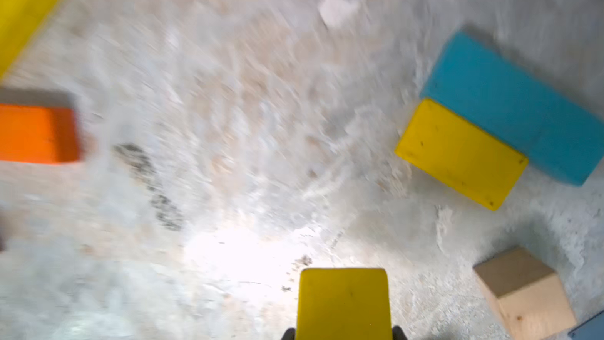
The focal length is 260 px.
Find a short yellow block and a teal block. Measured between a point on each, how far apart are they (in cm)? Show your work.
Short yellow block: at (444, 143), depth ~ 12.8 cm
Teal block: at (484, 88), depth ~ 12.2 cm
Gap in the image plane ~ 2.9 cm
Depth gap = 12.8 - 12.2 = 0.6 cm
Straight-line distance = sqrt(gap in the image plane**2 + depth gap**2) = sqrt(2.9**2 + 0.6**2) = 3.0 cm
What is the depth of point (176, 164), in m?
0.147
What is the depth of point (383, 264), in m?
0.155
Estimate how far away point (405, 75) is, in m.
0.135
